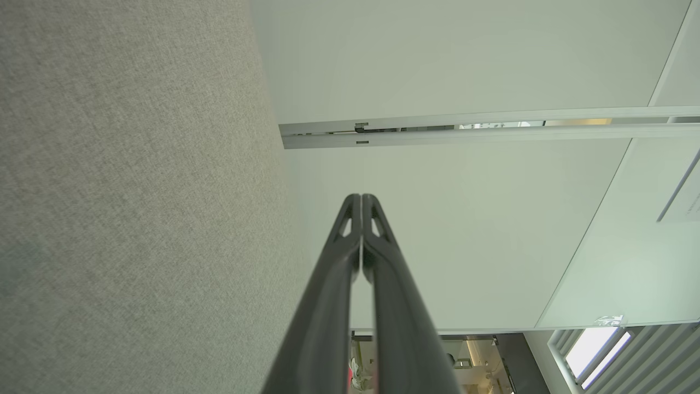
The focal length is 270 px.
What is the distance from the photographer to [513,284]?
1.013 meters

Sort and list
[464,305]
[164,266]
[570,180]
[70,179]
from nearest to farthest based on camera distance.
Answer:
1. [70,179]
2. [164,266]
3. [570,180]
4. [464,305]

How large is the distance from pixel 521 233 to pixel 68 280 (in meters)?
1.041

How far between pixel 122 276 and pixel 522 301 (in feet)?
4.278

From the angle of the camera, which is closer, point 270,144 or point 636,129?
point 270,144

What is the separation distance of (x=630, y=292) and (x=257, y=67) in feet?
4.894

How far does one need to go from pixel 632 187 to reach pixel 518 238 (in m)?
0.349

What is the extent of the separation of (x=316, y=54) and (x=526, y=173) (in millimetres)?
664

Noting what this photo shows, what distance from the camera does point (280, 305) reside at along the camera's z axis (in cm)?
38.3

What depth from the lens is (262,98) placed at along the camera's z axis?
1.170ft

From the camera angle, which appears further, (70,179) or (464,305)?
(464,305)

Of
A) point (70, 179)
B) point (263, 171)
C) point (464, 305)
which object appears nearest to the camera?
point (70, 179)

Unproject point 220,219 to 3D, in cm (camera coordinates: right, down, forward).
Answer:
(-11.8, 2.9, 24.3)

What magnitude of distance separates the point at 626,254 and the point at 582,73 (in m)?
0.718

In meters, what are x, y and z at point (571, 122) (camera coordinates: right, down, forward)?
(0.575, -0.167, 0.673)

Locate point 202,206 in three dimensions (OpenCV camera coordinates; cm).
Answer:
(-12.2, 1.6, 22.1)

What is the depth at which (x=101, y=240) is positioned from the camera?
14.0 cm

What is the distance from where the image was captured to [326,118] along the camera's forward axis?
71.5cm

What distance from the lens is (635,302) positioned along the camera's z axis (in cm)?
100.6

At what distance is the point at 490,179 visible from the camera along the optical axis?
78.1cm

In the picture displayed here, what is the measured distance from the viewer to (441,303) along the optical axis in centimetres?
109.4

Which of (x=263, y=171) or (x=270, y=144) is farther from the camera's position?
(x=270, y=144)

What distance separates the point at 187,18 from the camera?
0.209m
